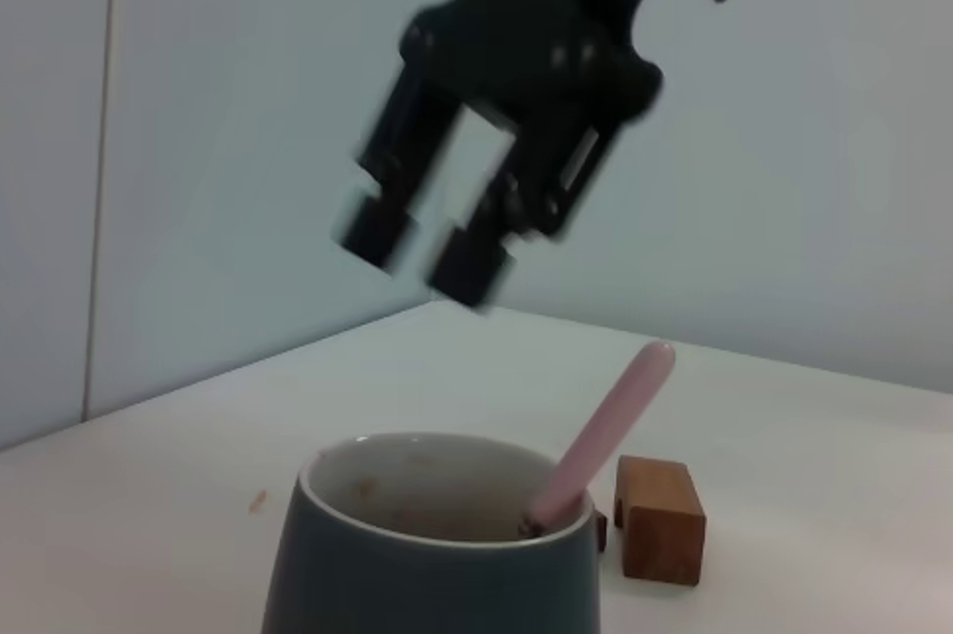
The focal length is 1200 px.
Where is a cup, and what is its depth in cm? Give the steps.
Location: (436, 581)
Endpoints: (276, 554), (597, 554)
Span in the image = 597 - 276 = 321 px
Actual span ~ 8.2 cm
Distance = focal length * actual span / span in the image = 1200 * 8.2 / 321 = 30.7 cm
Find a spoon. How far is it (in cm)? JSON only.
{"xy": [601, 436], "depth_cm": 33.5}
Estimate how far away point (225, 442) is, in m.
0.59
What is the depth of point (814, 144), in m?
0.84
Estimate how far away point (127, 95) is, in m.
0.59
